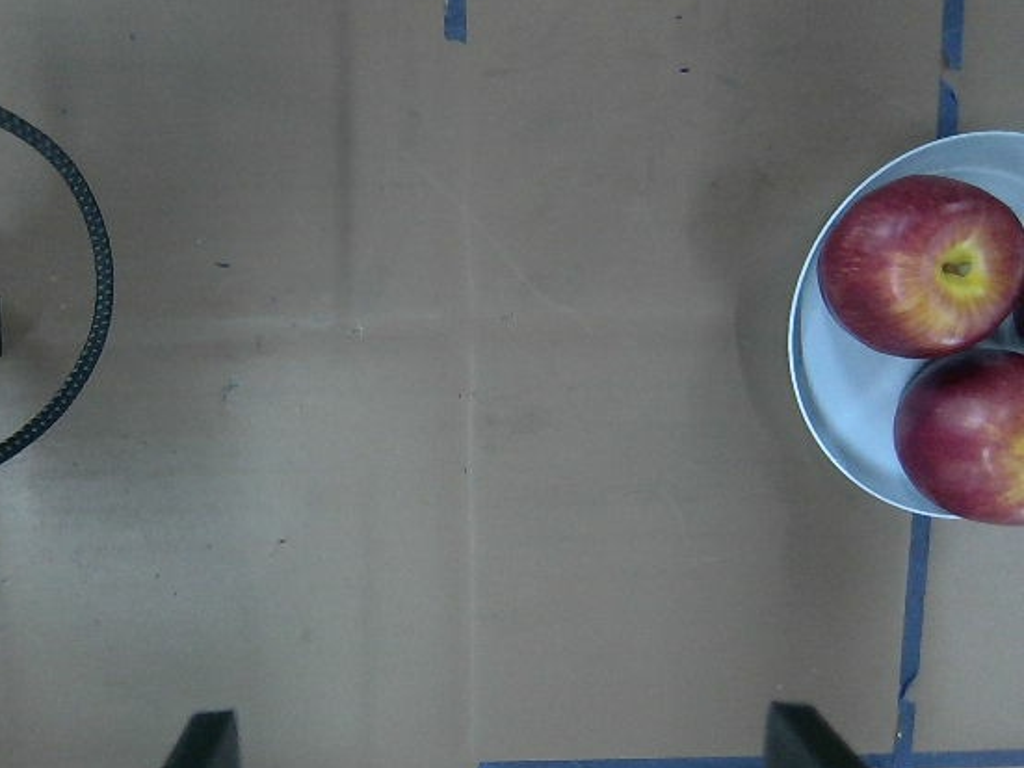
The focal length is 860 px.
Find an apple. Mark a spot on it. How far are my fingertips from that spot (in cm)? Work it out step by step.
Where the fingertips would meet: pixel (497, 730), depth ≈ 16.0 cm
Apple: pixel (922, 259), depth ≈ 35.3 cm
Forward = object depth - fingertip depth = 35.3 - 16.0 = 19.3 cm
Right of the fingertips ≈ 18.9 cm
Down from the fingertips ≈ -12.3 cm
Distance = √(forward² + right² + down²) = √(19.3² + 18.9² + (-12.3)²) = 29.7 cm
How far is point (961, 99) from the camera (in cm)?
41.1
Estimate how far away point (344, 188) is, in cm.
41.5
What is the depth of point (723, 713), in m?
0.46
